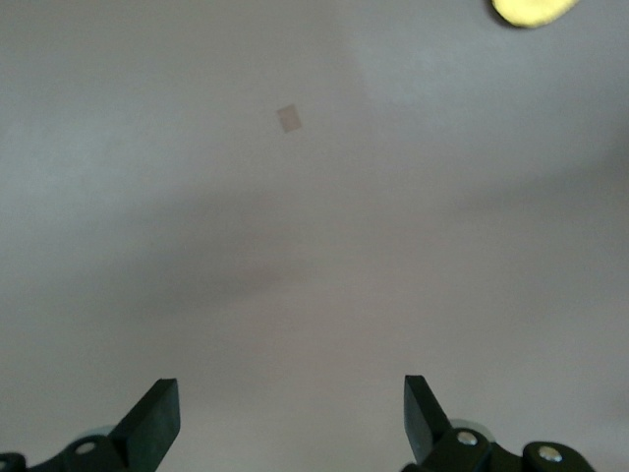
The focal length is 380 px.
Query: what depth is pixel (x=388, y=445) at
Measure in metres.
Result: 0.619
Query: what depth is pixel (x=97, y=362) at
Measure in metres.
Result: 0.571
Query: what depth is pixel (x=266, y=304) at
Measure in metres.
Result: 0.542
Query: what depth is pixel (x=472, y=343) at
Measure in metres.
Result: 0.564
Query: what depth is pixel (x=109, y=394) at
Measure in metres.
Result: 0.588
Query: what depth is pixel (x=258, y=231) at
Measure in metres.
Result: 0.512
